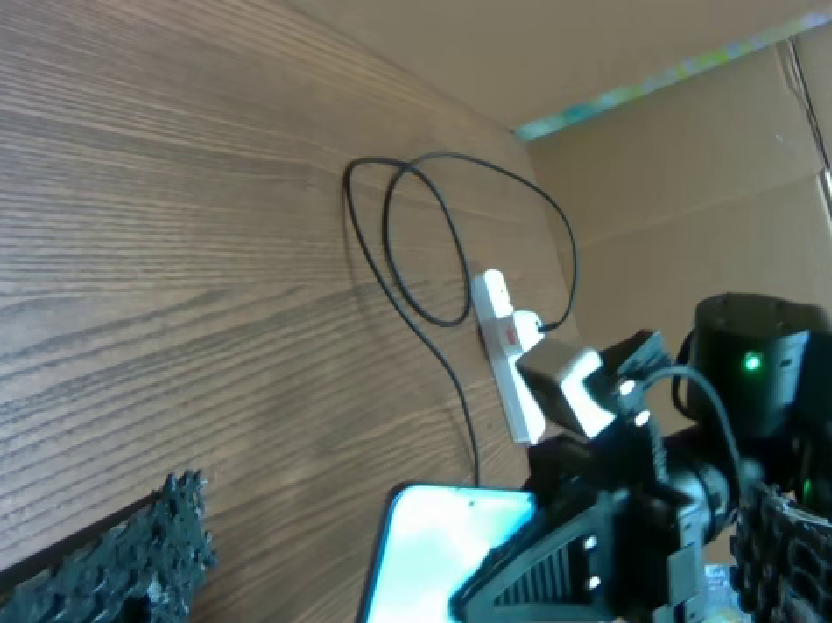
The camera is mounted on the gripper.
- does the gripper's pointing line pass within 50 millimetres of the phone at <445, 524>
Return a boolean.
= false
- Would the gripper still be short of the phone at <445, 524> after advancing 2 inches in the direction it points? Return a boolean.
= true
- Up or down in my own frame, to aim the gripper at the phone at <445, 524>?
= down
